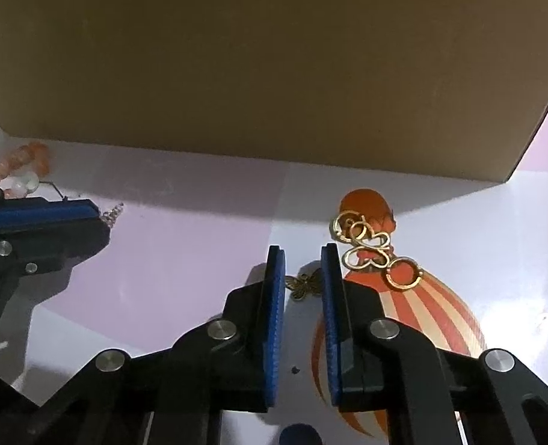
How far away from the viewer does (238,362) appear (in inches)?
2.94

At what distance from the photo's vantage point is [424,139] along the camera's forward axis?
4.65 inches

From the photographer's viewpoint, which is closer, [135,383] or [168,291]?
[135,383]

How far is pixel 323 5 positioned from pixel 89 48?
0.286 ft

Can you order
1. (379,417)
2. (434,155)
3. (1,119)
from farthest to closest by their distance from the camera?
(1,119)
(434,155)
(379,417)

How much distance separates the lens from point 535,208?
0.118 meters

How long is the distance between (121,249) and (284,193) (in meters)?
0.072

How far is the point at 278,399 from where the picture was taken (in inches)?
4.33

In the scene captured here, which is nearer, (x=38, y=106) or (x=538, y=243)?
(x=538, y=243)

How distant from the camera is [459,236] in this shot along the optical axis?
0.124 metres

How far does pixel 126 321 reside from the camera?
129 millimetres

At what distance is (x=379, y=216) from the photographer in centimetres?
13.4

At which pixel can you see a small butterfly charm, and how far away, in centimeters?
(305, 285), 12.7 centimeters

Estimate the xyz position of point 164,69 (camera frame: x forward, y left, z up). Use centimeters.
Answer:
(11.6, 3.9, 5.1)

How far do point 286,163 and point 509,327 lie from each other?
108 mm

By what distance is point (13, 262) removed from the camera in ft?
0.366

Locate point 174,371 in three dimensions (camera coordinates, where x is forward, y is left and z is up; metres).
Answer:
(0.069, 0.020, -0.030)

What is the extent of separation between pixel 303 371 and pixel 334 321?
3.7 centimetres
